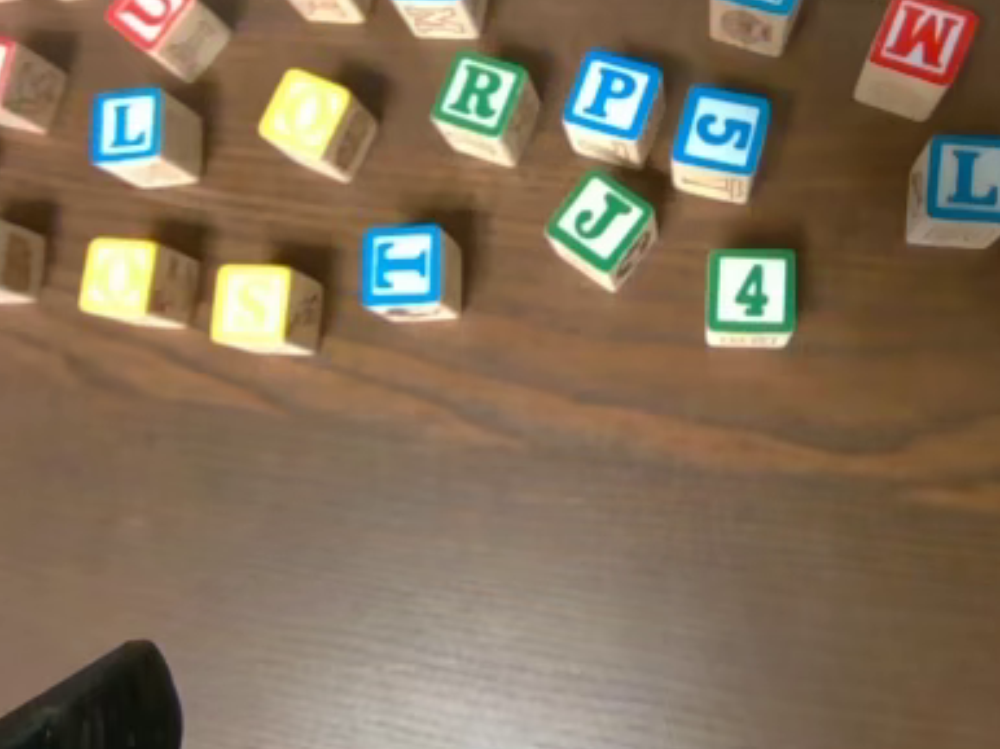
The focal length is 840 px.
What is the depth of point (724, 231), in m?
0.329
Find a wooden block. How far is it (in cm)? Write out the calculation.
Pixel: (923, 42)
Edges: (873, 41), (958, 72)
Size in the image = sqrt((958 - 873)^2 + (72 - 41)^2) = 90 px
True size: about 3.1 cm
Depth = focal length * true size / size in the image = 840 * 3.1 / 90 = 28.9 cm
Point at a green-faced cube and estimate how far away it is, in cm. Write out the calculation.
Pixel: (485, 110)
Edges: (441, 92), (532, 123)
Size in the image = sqrt((532 - 441)^2 + (123 - 92)^2) = 96 px
True size: about 3.7 cm
Depth = focal length * true size / size in the image = 840 * 3.7 / 96 = 32.4 cm
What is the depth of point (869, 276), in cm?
31.8
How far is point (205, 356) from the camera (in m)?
0.355
